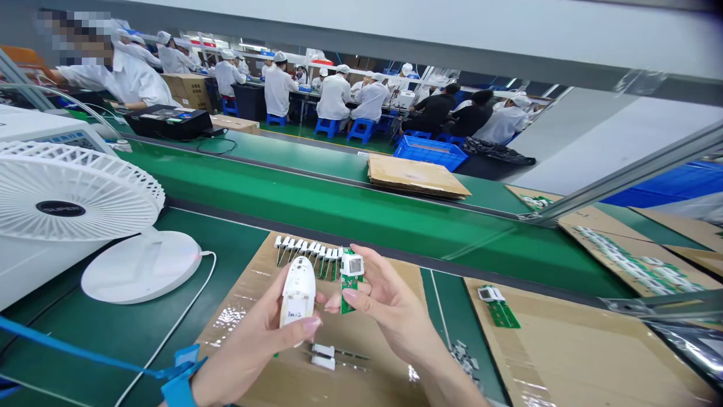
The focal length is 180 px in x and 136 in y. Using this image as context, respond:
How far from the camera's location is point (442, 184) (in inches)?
31.12

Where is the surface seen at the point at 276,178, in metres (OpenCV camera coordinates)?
(-0.306, -0.121, 0.600)

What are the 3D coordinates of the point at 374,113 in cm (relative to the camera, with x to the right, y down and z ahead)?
(18.3, -199.3, 313.7)

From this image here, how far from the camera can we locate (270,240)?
0.375 metres

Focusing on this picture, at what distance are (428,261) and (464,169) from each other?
1845mm

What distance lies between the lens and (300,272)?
0.237 m

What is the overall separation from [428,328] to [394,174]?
25.46 inches

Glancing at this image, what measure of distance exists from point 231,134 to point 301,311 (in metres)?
1.187

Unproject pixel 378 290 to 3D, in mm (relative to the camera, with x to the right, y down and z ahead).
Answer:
(17, 137, 228)

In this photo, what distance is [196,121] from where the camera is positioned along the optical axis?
68.4cm

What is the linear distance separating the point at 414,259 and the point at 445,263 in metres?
0.081

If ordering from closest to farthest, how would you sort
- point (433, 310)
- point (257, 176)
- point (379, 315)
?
point (379, 315) → point (433, 310) → point (257, 176)

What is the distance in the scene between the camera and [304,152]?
0.926 metres

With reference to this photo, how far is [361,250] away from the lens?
0.745 feet

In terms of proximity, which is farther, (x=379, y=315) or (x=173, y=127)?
(x=173, y=127)

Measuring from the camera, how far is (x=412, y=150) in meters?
1.882

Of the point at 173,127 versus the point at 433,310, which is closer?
the point at 433,310

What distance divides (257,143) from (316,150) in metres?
0.327

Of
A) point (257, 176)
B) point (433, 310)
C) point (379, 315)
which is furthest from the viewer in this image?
point (257, 176)

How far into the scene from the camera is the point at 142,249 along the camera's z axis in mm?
268

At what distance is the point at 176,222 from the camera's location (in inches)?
14.97

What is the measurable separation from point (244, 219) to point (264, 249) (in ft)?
0.473
